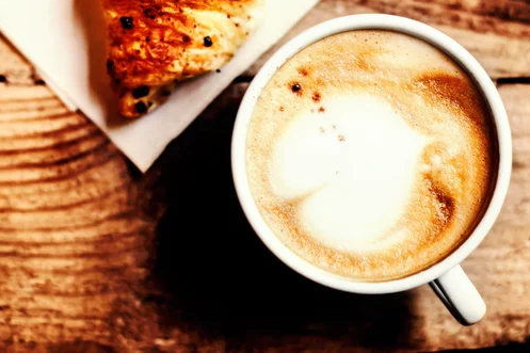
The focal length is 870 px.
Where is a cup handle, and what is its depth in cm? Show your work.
Pixel: (460, 295)
Opposite edges: (443, 274), (478, 321)
Span in the image = √((478 - 443)² + (321 - 274)²) = 59 px
Actual span ≈ 2.1 cm
Depth = focal length × actual span / span in the image = 870 × 2.1 / 59 = 31.0 cm
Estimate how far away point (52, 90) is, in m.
0.35
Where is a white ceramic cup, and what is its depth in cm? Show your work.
Pixel: (447, 266)
Opposite edges: (306, 31), (470, 323)
Span in the image = √((470 - 306)² + (323 - 31)²) = 335 px
Actual span ≈ 11.5 cm
Depth = focal length × actual span / span in the image = 870 × 11.5 / 335 = 29.9 cm
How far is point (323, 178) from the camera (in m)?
0.30
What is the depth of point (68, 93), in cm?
34.6
